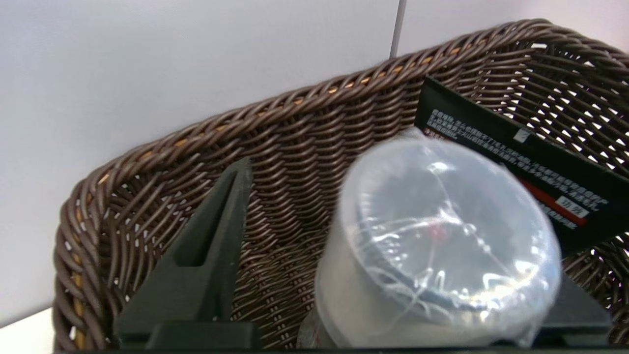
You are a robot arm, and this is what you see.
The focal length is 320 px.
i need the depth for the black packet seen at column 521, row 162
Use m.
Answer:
Roughly 0.100 meters from the viewpoint.
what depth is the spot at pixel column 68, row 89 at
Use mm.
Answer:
Close to 120 millimeters.
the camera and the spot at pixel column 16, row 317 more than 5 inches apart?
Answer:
yes
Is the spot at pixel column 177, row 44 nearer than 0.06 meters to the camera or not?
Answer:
no
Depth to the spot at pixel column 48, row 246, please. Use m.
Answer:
Approximately 0.175 meters.
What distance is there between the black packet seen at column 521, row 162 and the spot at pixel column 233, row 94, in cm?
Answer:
About 12.3 centimeters.
